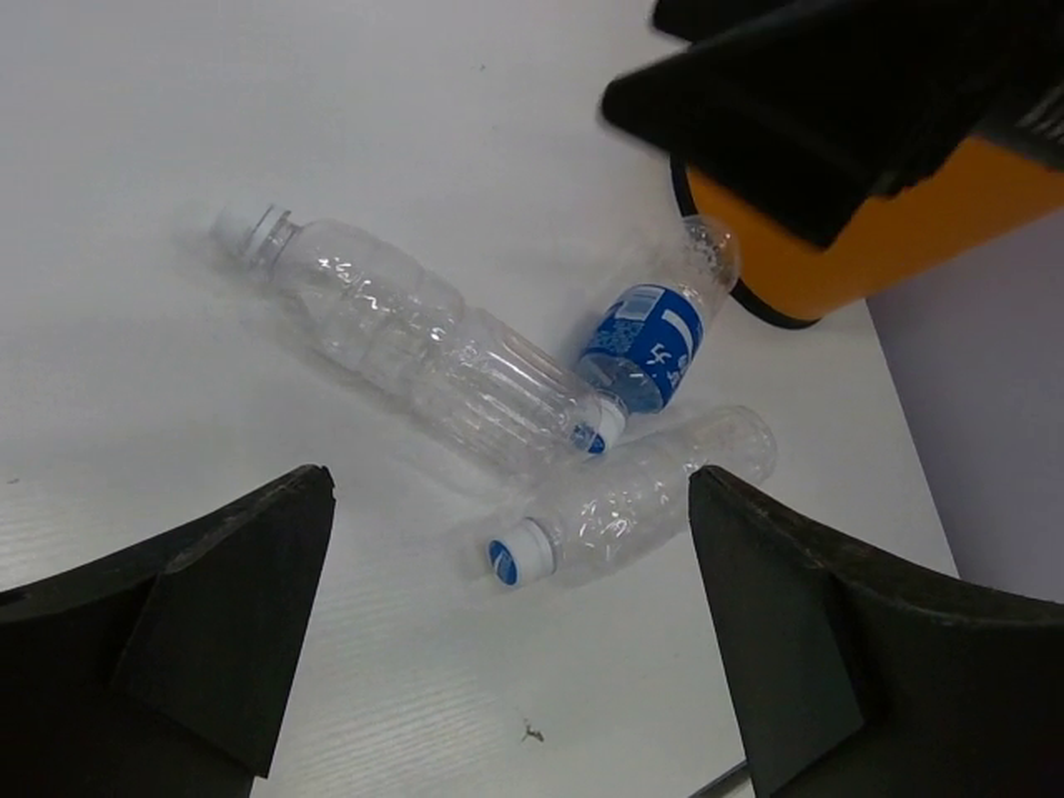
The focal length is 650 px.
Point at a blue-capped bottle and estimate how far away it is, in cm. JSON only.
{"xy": [637, 356], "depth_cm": 38.3}
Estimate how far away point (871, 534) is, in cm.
57.8
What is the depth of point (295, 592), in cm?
12.7
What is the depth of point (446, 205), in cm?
40.6
